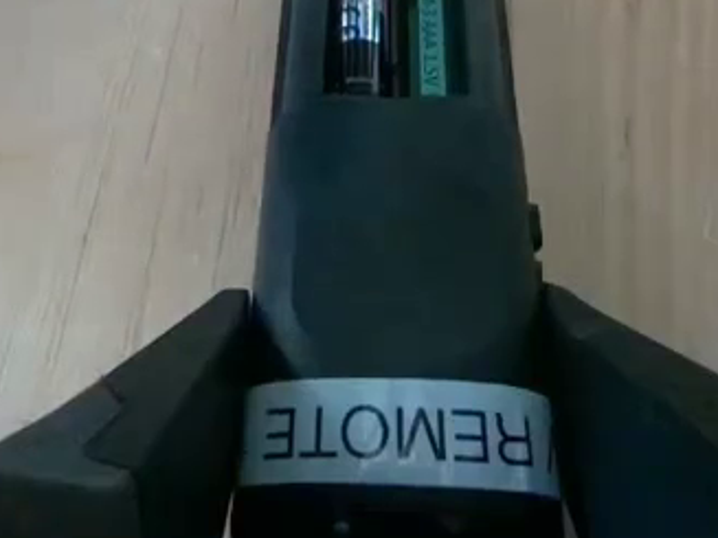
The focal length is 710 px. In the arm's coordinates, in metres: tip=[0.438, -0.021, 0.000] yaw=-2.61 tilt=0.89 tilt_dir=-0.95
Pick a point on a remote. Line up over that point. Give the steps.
Remote: pixel (398, 150)
Where the gripper would land: (384, 323)
Error right in the image ≈ 0.004 m
Error up in the image ≈ 0.020 m
Image right, in the arm's axes = (cos(yaw), sin(yaw)) = (cos(-2.61), sin(-2.61)) = (-0.862, -0.507)
Image up, in the arm's axes = (-sin(yaw), cos(yaw)) = (0.507, -0.862)
Move = error right × image right + error up × image up = 0.004 × (-0.862, -0.507) + 0.020 × (0.507, -0.862) = (0.007, -0.019) m
Goal = tip + move = (0.438, -0.021) + (0.007, -0.019) = (0.445, -0.040) m
Length of the move = √(0.007² + (-0.019)²) = 0.02025 m
Lined up to begin with (within 0.02 m)? 0.02025 ≥ 0.02, so no
